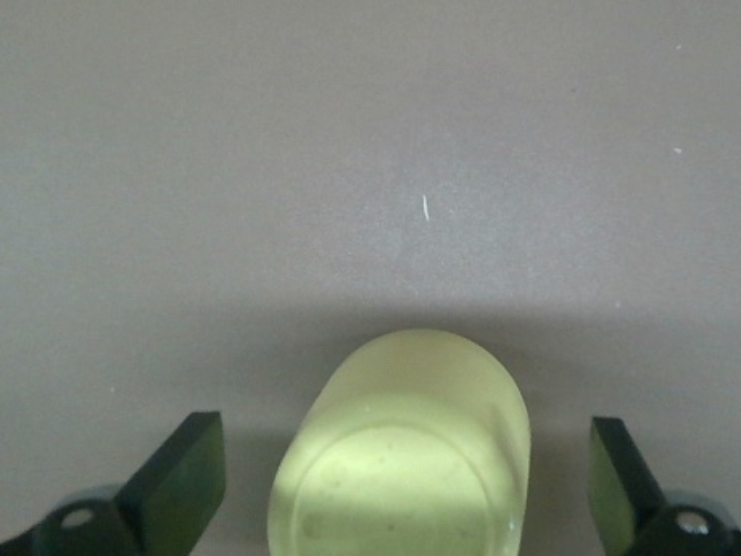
Tell me how far into the scene the yellow cup sits, measured from the camera.
=> 0.134 m
